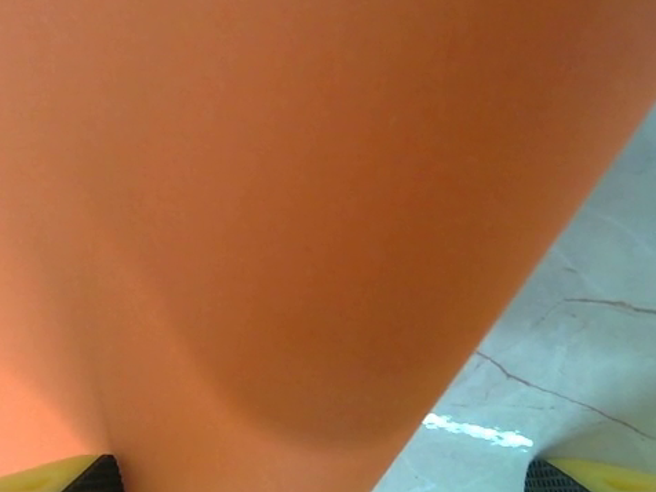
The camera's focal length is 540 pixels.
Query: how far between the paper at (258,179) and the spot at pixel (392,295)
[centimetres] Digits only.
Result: 2.3
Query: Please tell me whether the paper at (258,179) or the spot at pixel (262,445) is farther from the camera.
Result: spot at pixel (262,445)
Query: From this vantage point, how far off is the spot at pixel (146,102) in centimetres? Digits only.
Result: 6.6
